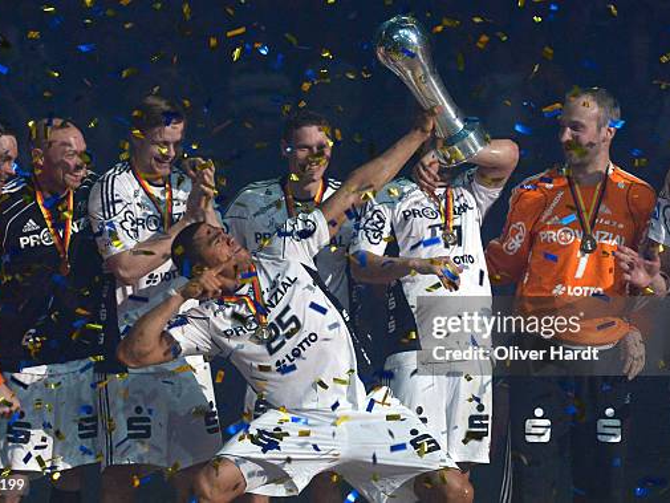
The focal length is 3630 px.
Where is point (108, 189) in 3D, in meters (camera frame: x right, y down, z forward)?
(-1.01, -0.28, 16.17)

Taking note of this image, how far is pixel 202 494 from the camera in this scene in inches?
570

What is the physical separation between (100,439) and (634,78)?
3812 millimetres

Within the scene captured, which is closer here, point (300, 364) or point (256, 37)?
point (300, 364)

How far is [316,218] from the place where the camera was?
16.0m

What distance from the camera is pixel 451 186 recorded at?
16.7 m

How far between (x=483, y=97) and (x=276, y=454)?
4068 mm

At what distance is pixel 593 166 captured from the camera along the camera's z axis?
16372mm

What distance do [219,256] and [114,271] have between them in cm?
103

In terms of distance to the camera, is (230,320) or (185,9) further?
(185,9)

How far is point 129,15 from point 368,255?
2839mm

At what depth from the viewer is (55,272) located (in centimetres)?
1625

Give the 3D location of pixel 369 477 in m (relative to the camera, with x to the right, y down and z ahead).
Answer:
(0.14, 0.92, 14.89)

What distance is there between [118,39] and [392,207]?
2506mm

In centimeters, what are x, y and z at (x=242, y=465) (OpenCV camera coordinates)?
(-37, 86, 1463)

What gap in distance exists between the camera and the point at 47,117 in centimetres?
1821

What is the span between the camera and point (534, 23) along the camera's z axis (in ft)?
60.3

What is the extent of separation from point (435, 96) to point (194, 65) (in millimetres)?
2981

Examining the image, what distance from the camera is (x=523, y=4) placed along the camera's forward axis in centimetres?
1840

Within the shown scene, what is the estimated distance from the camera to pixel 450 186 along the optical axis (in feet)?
54.9
